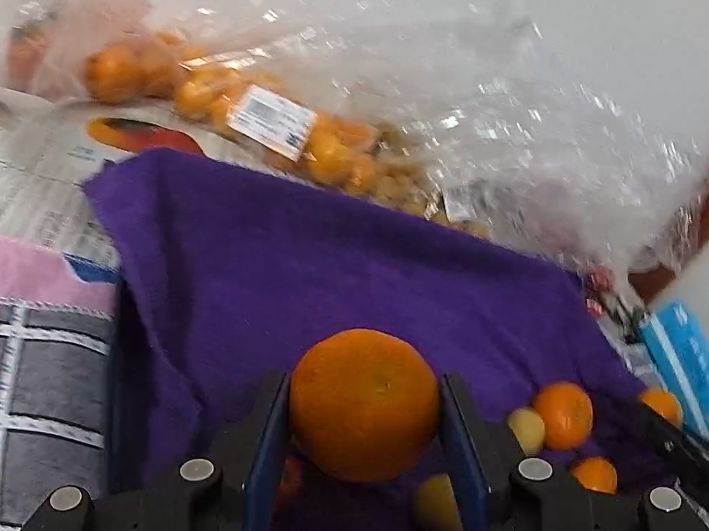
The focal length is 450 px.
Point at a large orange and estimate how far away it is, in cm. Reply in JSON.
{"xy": [365, 403], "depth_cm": 10.0}
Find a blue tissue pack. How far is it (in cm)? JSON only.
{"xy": [677, 344], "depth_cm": 38.3}
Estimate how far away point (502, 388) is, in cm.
25.8
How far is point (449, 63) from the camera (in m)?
0.34
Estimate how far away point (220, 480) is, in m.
0.07
